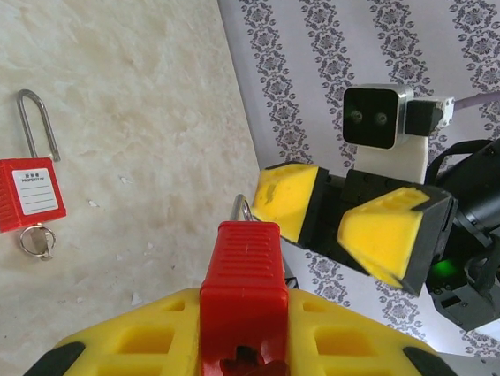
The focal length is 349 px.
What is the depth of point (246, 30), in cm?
82.1
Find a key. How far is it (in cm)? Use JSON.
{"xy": [36, 240], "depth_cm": 24.7}
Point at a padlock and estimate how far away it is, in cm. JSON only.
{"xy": [242, 266], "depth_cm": 8.9}
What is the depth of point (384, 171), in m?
0.242
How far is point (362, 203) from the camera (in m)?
0.241
